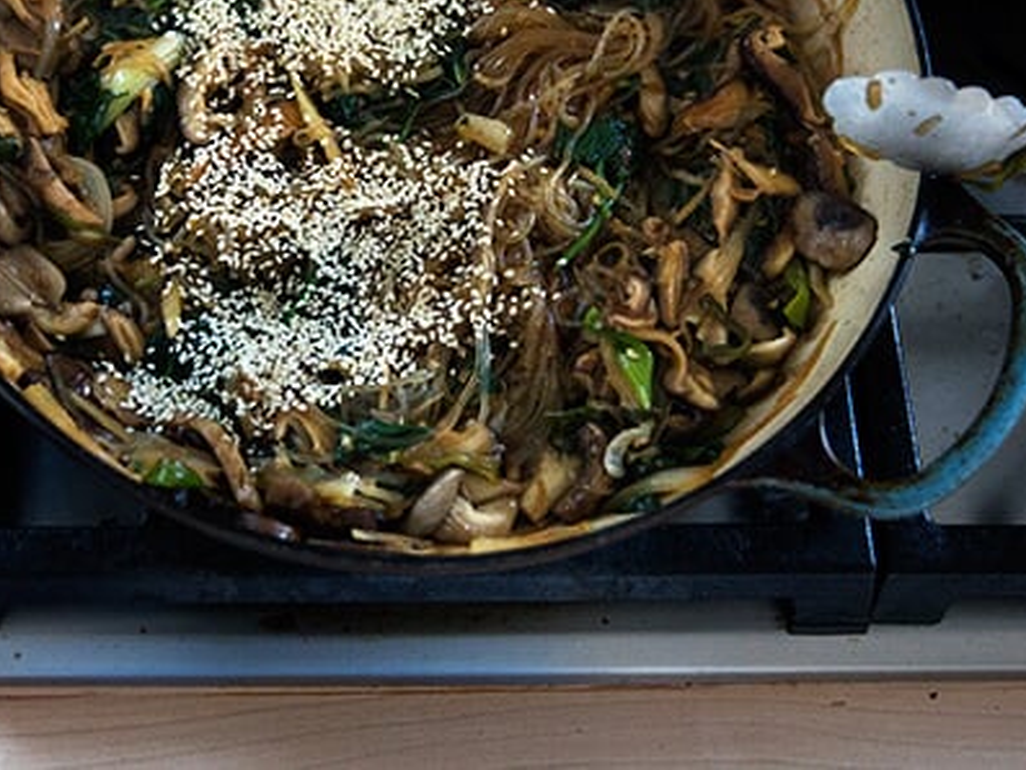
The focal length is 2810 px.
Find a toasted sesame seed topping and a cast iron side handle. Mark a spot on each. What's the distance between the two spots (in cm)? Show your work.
Toasted sesame seed topping: pixel (314, 213), depth ≈ 86.3 cm
Cast iron side handle: pixel (1004, 394), depth ≈ 77.6 cm
Gap in the image plane ≈ 19.9 cm
Depth gap = 86.3 - 77.6 = 8.7 cm
Distance = √(gap in the image plane² + depth gap²) = √(19.9² + 8.7²) = 21.7 cm
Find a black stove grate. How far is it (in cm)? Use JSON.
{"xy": [166, 561], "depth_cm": 83.4}
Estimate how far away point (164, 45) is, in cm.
88.5
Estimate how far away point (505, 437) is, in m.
0.854
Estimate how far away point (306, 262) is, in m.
0.863
